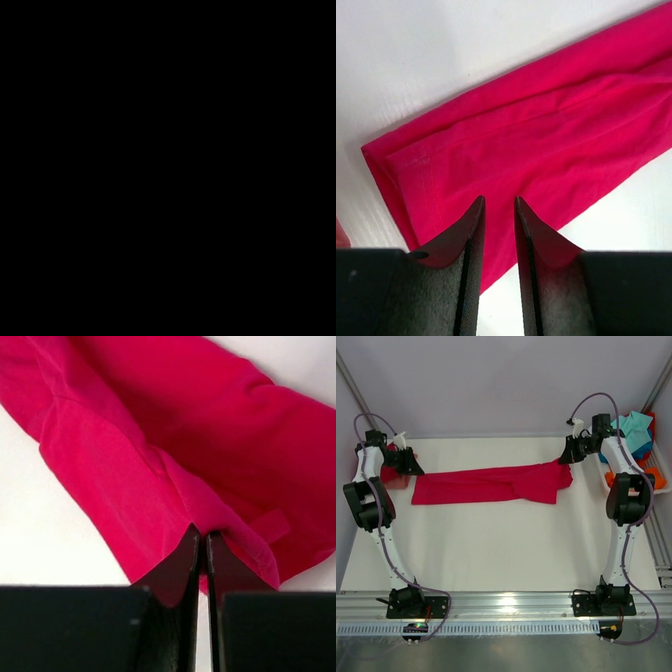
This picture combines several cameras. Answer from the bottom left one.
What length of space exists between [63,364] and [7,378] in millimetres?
106

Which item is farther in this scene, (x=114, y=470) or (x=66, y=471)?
(x=66, y=471)

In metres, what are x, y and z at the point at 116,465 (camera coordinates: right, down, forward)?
(-0.040, -0.030, 0.266)

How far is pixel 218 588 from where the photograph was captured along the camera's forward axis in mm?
79

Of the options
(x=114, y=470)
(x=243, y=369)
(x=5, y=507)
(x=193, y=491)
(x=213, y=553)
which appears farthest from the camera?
(x=5, y=507)

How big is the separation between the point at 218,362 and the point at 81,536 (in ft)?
0.669

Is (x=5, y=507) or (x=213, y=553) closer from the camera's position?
(x=213, y=553)

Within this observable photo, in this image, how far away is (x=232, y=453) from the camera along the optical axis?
0.238 m

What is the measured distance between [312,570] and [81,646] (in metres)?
0.221

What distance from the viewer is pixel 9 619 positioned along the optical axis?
0.112ft

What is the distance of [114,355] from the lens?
0.286 m

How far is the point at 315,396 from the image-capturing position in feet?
0.692

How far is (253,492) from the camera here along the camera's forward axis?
0.230m

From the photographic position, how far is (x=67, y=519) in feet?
1.123

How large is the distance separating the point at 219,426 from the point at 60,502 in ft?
0.612

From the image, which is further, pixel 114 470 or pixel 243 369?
pixel 114 470

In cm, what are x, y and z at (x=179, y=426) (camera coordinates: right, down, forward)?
(1.0, -6.1, 25.8)

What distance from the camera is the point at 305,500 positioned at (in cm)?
21.2

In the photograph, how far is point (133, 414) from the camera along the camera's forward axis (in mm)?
273

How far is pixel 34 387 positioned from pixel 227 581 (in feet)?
1.065

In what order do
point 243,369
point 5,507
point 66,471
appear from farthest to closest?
point 5,507, point 66,471, point 243,369

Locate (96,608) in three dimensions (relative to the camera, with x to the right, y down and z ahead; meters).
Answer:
(-0.007, 0.010, 0.034)
